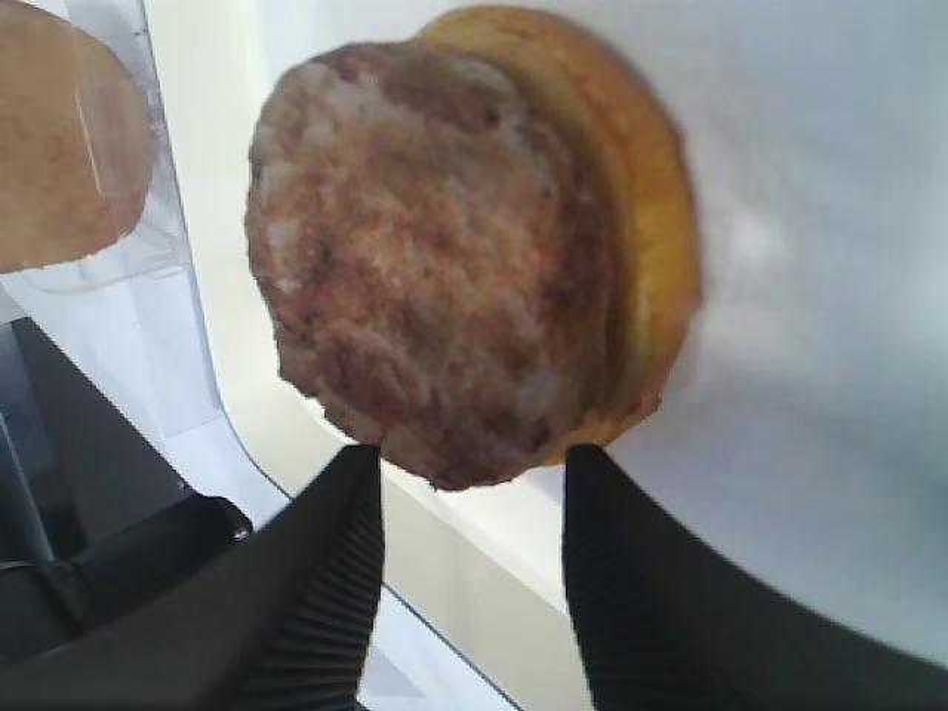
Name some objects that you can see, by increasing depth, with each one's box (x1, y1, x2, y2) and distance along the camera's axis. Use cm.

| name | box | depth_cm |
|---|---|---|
| brown burger patty | [247, 41, 612, 489] | 12.4 |
| clear plastic container | [22, 0, 222, 437] | 29.1 |

